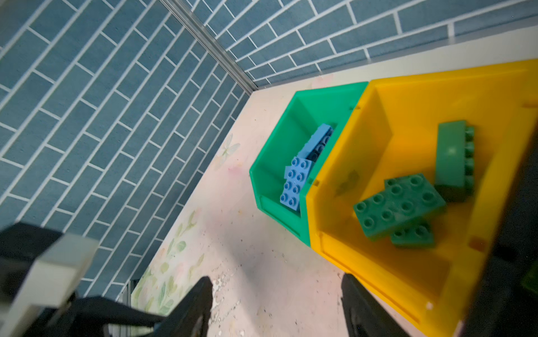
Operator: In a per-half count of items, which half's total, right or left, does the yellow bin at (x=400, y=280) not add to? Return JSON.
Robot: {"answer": "left"}
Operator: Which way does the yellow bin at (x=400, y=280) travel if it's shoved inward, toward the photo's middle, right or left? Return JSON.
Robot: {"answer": "left"}
